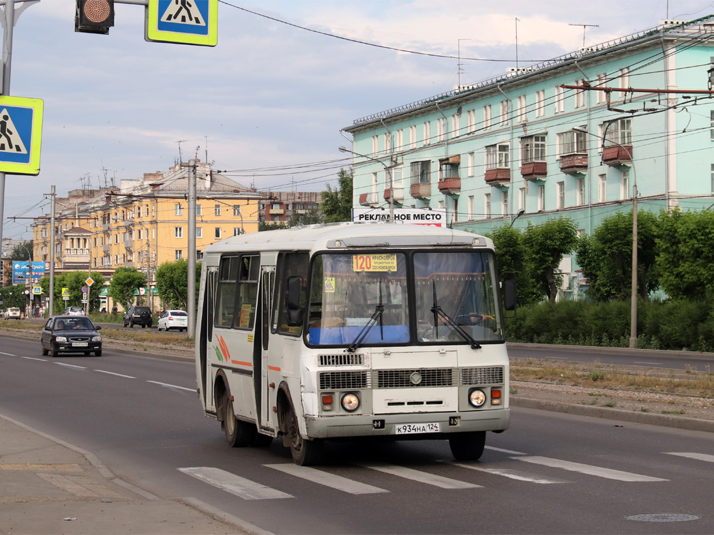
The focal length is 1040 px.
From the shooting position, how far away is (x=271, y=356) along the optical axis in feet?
38.3

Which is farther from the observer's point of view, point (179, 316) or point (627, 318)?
point (179, 316)

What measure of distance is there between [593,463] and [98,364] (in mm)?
25197

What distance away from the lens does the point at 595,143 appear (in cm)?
6177

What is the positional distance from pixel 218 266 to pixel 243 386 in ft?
6.51

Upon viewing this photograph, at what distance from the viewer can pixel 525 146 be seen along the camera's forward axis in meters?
68.6

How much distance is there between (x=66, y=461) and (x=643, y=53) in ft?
172

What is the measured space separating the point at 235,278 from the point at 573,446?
15.4ft

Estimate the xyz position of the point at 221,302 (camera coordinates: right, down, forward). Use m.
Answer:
(-1.76, 0.45, 13.66)

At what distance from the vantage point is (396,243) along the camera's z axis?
11174mm

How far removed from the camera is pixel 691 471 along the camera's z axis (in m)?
10.5

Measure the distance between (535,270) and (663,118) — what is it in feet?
35.1

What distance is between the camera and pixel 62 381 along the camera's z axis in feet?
84.4

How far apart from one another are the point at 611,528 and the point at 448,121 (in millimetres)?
72618

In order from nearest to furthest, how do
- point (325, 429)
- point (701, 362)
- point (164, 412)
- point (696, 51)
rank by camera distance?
point (325, 429) < point (164, 412) < point (701, 362) < point (696, 51)

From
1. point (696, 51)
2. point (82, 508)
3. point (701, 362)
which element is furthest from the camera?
point (696, 51)

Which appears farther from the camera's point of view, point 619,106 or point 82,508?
point 619,106

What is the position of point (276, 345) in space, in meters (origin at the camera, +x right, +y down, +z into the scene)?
(-0.89, 0.86, 11.52)

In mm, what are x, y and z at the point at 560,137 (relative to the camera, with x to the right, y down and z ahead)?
(12855, -8212, 65607)

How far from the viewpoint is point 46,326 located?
134ft

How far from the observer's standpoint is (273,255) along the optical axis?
39.4ft

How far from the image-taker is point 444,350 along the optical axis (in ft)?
35.6

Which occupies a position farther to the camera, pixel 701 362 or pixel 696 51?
pixel 696 51
